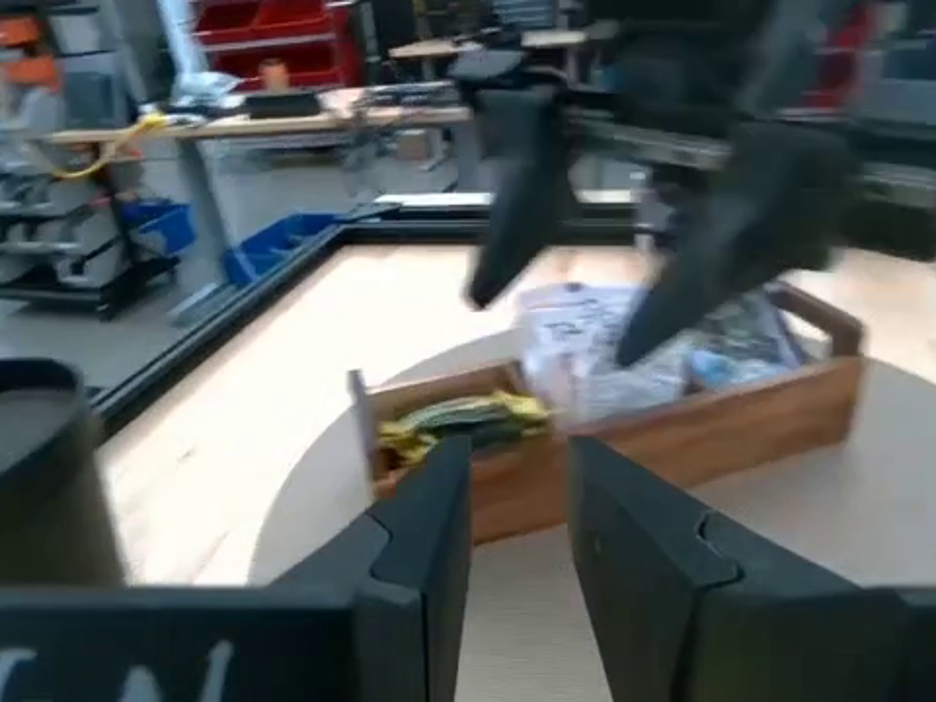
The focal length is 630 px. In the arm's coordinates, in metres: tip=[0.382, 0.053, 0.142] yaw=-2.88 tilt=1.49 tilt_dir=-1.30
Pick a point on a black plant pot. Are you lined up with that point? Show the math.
Black plant pot: at (18, 529)
Where the gripper would land if it went straight down: below the image
Error right in the image ≈ -0.174 m
Error up in the image ≈ 0.082 m
Image right, in the arm's axes = (cos(yaw), sin(yaw)) = (cos(-2.88), sin(-2.88)) = (-0.966, -0.259)
Image up, in the arm's axes = (-sin(yaw), cos(yaw)) = (0.259, -0.966)
Move = error right * image right + error up * image up = -0.174 * (-0.966, -0.259) + 0.082 * (0.259, -0.966) = (0.189, -0.034) m
Goal = tip + move = (0.382, 0.053) + (0.189, -0.034) = (0.571, 0.019) m
Distance to move = sqrt(0.189^2 + (-0.034)^2) = 0.192 m
Lined up (within 0.02 m)? 0.192 >= 0.02, so no
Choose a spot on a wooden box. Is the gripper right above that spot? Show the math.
Wooden box: at (728, 429)
Where the gripper would land if it went straight down: below the image
Error right in the image ≈ 0.105 m
Error up in the image ≈ 0.163 m
Image right, in the arm's axes = (cos(yaw), sin(yaw)) = (cos(-2.88), sin(-2.88)) = (-0.966, -0.259)
Image up, in the arm's axes = (-sin(yaw), cos(yaw)) = (0.259, -0.966)
Move = error right * image right + error up * image up = 0.105 * (-0.966, -0.259) + 0.163 * (0.259, -0.966) = (-0.059, -0.185) m
Goal = tip + move = (0.382, 0.053) + (-0.059, -0.185) = (0.323, -0.132) m
Distance to move = sqrt((-0.059)^2 + (-0.185)^2) = 0.194 m
Lined up (within 0.02 m)? 0.194 >= 0.02, so no
